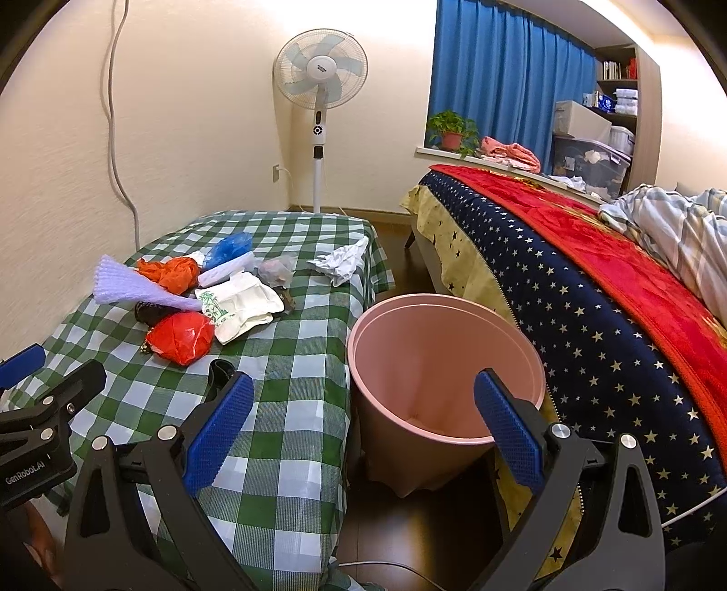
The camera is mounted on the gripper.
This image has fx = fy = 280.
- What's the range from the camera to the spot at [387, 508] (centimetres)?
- 38.6 cm.
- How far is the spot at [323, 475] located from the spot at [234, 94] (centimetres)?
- 106.6 cm.
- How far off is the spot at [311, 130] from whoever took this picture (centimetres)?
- 140.5 cm.
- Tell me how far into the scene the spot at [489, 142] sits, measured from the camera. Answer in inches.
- 66.7 in.
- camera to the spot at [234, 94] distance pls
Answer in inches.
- 27.3 in.
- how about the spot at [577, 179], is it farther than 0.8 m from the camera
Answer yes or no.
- Yes.
